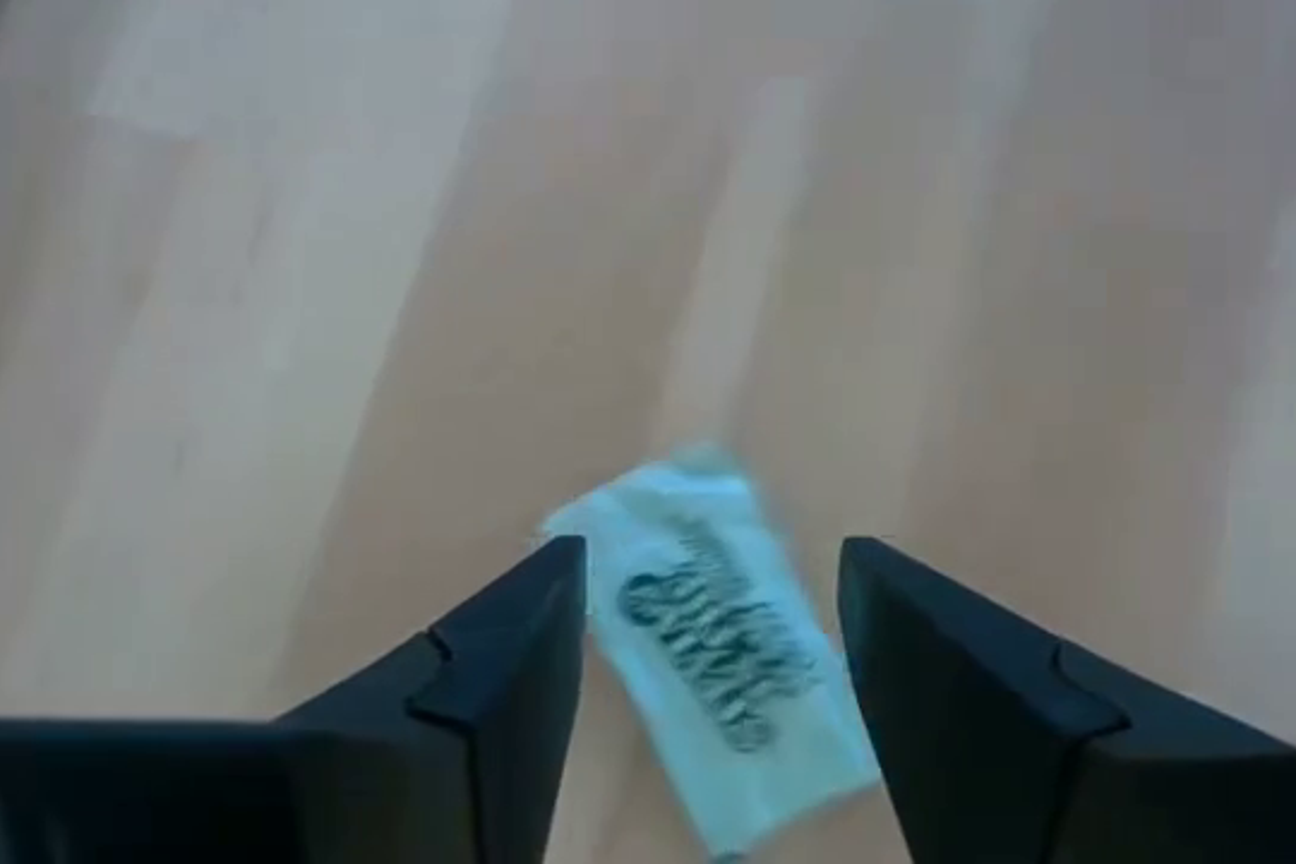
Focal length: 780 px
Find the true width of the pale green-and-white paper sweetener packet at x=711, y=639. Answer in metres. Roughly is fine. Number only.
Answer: 0.03
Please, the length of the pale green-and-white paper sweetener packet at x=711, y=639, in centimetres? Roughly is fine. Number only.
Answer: 6
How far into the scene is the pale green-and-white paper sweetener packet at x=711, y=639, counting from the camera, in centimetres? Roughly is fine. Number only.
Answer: 12
